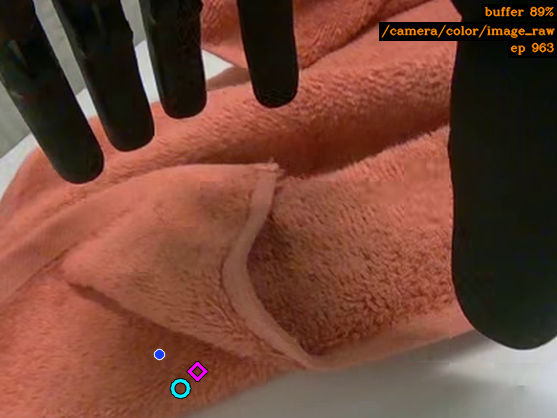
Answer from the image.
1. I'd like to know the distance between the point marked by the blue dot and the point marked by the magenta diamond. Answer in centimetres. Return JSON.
{"estimate_cm": 1.7}
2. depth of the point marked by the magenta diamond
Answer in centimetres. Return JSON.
{"estimate_cm": 21.6}
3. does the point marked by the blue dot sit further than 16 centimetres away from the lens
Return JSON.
{"estimate": true}
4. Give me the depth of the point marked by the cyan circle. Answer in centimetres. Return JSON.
{"estimate_cm": 21.5}
